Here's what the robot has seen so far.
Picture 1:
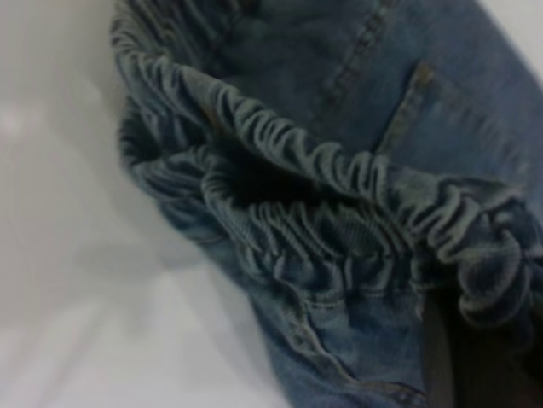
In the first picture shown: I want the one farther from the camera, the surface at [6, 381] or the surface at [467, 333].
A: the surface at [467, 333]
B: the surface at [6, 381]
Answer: B
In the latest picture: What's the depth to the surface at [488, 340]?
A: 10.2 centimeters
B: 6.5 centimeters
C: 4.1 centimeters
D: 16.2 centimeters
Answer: A
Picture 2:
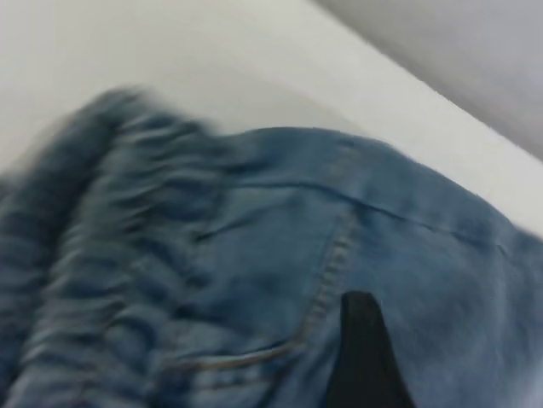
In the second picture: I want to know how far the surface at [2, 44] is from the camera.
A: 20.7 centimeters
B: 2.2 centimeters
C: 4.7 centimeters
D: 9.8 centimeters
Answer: A
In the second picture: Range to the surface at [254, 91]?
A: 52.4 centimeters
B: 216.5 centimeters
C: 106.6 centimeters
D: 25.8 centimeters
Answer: D
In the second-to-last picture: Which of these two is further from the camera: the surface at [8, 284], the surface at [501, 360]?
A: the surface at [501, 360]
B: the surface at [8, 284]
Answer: B
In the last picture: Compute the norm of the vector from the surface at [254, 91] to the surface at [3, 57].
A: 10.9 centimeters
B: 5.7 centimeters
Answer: A
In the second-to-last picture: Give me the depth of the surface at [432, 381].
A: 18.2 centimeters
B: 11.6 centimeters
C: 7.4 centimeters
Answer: B
